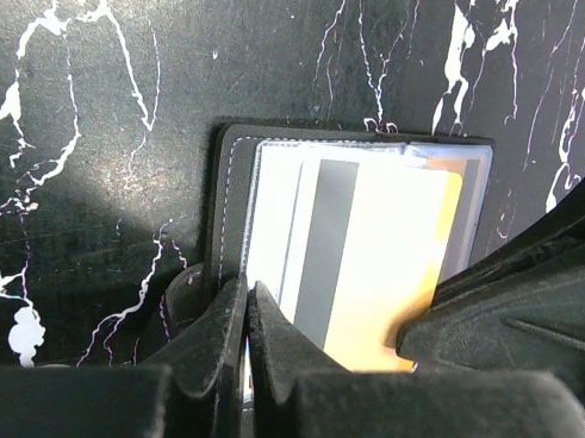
pixel (139, 157) vs pixel (466, 273) farther	pixel (466, 273)
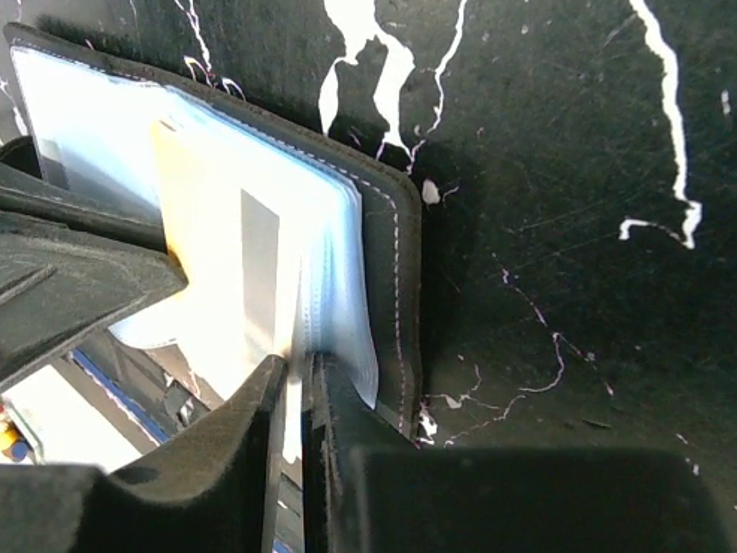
pixel (719, 57) vs pixel (359, 314) farther	pixel (359, 314)
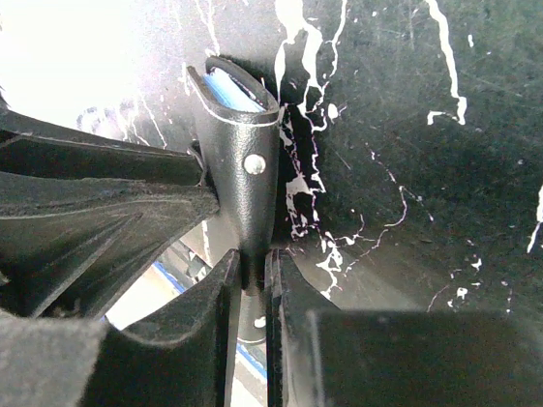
pixel (515, 129) vs pixel (153, 188) farther	pixel (153, 188)
